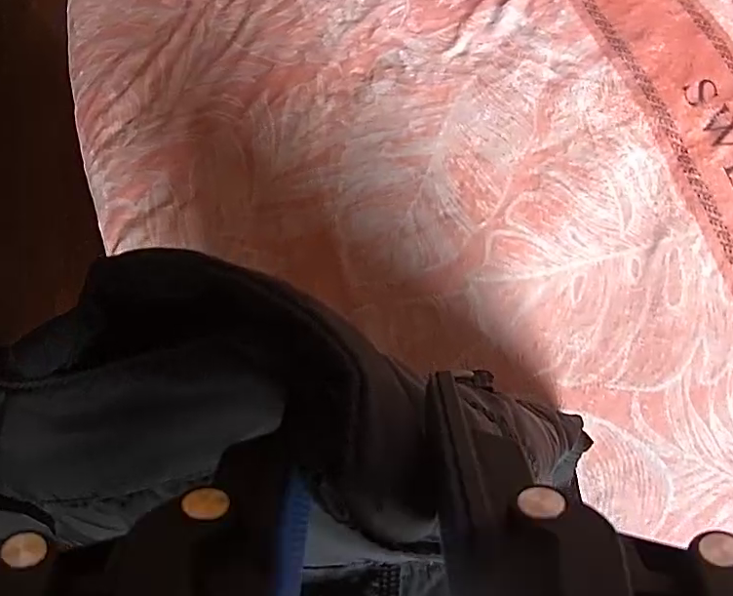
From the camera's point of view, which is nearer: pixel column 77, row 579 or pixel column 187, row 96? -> Pixel column 77, row 579
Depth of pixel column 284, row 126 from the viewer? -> 56.7cm
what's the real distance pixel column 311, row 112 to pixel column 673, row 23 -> 39.0cm
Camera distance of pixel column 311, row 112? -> 56.6cm
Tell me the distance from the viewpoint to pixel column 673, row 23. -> 51.5cm
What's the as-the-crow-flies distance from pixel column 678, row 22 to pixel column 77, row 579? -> 66.0cm
